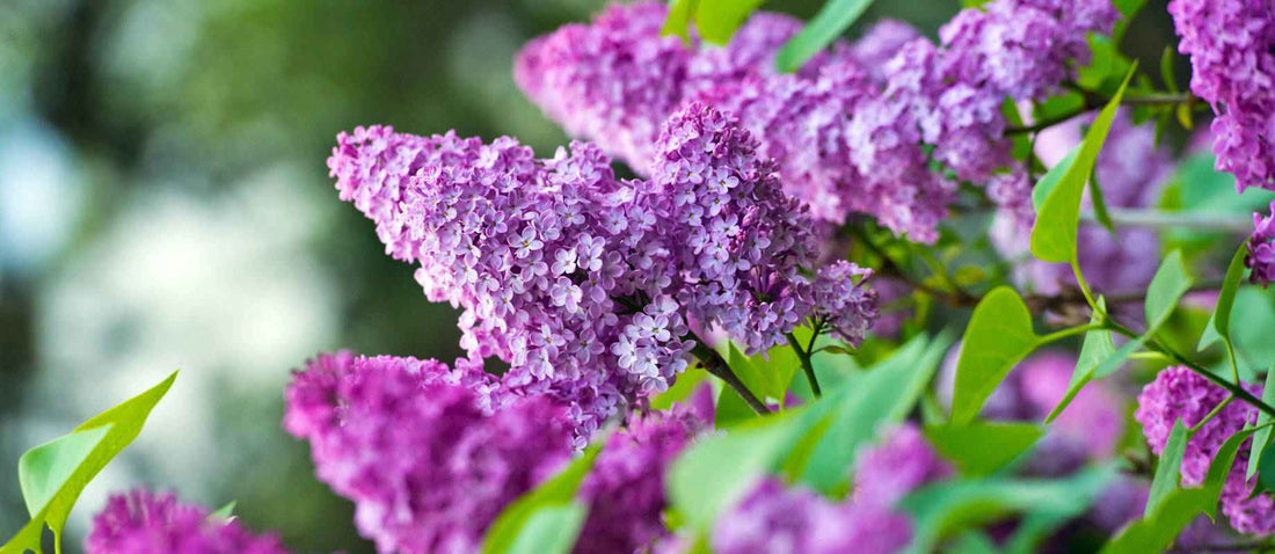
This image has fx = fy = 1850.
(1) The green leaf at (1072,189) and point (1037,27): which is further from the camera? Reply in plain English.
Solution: Looks like point (1037,27).
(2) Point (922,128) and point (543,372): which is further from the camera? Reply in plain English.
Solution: Looks like point (922,128).
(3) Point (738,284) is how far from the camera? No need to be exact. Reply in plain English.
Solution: 78 cm, roughly.
